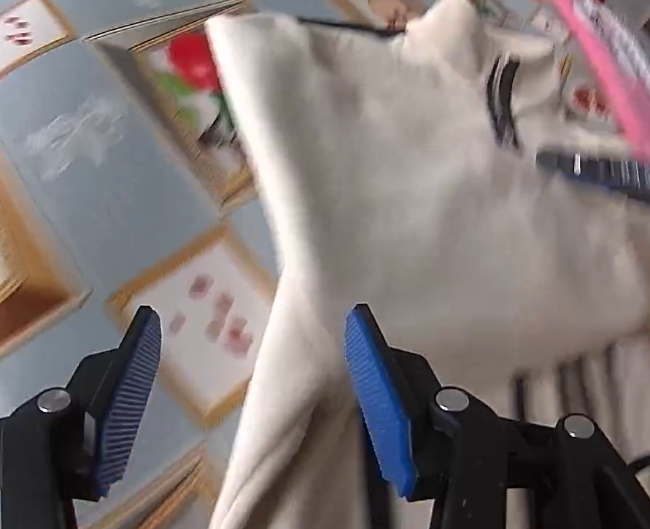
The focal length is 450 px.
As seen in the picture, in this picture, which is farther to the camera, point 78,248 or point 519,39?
point 519,39

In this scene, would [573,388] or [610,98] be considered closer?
[573,388]

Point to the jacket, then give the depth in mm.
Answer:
(397,194), 253 mm

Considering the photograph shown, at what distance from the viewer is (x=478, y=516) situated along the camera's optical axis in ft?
0.192

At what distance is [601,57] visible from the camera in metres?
0.561

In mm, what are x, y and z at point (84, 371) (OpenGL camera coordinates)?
(-51, -25, -86)

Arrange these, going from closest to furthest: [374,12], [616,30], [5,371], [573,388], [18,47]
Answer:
[5,371], [18,47], [573,388], [374,12], [616,30]

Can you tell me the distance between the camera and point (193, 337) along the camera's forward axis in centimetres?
18.2

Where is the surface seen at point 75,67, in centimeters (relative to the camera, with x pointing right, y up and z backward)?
(-13.4, 10.5, -19.9)

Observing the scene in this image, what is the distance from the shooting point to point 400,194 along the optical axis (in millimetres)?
255

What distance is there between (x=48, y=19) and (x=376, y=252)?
9.35 inches

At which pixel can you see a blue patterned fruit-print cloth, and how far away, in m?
(104, 149), 0.192 m

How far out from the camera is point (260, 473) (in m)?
0.149

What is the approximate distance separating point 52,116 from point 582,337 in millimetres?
360

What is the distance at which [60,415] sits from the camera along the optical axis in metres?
0.070

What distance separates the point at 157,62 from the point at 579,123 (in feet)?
1.529

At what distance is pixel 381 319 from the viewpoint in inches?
7.99

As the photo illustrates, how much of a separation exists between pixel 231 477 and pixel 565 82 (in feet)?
1.854

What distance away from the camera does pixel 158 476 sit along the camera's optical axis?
0.504 ft
